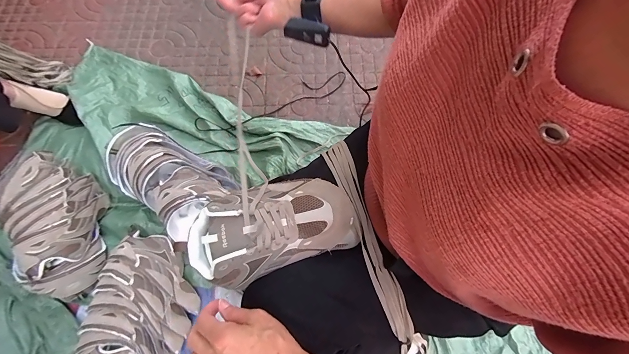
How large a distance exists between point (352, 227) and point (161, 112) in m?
0.76

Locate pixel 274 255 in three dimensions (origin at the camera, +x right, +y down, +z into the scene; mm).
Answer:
(-59, 115, 430)

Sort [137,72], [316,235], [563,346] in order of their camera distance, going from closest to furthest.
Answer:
[563,346], [316,235], [137,72]

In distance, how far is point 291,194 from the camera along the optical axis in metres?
0.45

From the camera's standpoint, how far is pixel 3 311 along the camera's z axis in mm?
712

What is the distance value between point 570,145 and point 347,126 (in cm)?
79.1

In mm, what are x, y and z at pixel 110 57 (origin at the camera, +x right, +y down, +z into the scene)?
(-679, -397, 984)

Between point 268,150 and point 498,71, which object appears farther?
point 268,150

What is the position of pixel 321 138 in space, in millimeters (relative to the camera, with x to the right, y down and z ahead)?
(22, -116, 895)

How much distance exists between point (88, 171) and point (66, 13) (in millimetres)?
653

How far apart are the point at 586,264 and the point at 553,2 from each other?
136 mm

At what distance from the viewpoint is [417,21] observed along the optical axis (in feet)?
0.82

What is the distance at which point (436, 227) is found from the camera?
0.758 ft

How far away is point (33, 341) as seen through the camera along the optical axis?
0.68 meters

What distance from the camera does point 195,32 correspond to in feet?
3.45

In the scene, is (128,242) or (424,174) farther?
(128,242)

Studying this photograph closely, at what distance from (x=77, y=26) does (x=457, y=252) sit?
1.37m

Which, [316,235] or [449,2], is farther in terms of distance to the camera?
[316,235]

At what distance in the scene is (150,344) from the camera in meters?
0.63

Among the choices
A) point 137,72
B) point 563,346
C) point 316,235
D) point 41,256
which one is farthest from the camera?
point 137,72

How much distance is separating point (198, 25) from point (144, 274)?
865 millimetres

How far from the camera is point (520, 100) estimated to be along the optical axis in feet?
0.52

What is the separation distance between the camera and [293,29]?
0.46 metres
